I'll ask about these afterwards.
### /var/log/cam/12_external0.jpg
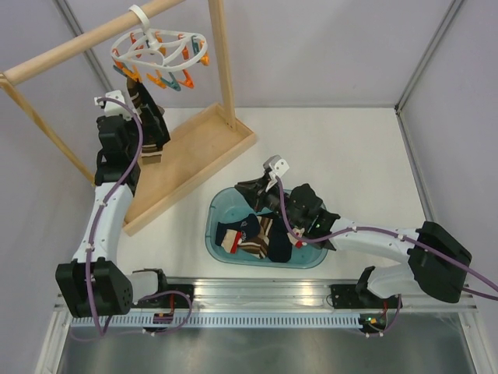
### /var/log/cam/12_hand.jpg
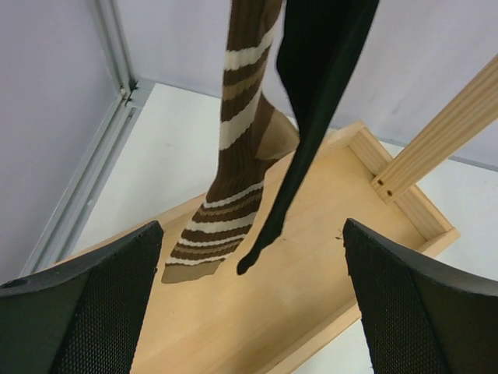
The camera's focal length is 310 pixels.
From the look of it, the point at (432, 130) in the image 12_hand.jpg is 38cm from the camera.
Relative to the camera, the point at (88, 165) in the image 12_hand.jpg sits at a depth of 50cm.
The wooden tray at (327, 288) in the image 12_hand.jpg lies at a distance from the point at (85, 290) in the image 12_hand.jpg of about 39cm.
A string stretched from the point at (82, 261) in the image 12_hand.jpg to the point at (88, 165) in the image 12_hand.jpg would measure 46cm.
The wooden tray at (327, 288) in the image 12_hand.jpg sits 42cm from the camera.
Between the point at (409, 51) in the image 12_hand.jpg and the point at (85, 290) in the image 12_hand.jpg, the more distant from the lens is the point at (409, 51) in the image 12_hand.jpg.
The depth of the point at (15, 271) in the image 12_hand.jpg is 41cm.
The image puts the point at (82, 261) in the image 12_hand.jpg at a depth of 9cm.
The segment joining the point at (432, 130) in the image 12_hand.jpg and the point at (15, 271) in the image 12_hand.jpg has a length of 58cm.
